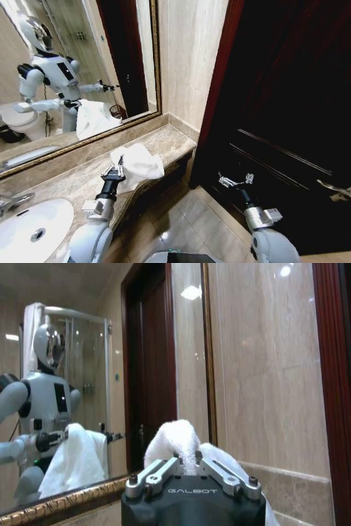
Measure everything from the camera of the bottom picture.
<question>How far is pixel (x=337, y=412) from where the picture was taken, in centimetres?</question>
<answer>Estimated at 53.5 centimetres.</answer>
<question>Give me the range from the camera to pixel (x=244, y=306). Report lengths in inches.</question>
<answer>Depth: 31.6 inches.</answer>
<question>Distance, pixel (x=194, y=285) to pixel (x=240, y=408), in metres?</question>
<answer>Roughly 0.614 metres in a straight line.</answer>
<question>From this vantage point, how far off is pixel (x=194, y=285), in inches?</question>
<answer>It's about 41.4 inches away.</answer>
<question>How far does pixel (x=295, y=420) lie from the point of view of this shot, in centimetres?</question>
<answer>64.1 centimetres from the camera.</answer>
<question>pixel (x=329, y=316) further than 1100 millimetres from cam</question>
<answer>No</answer>
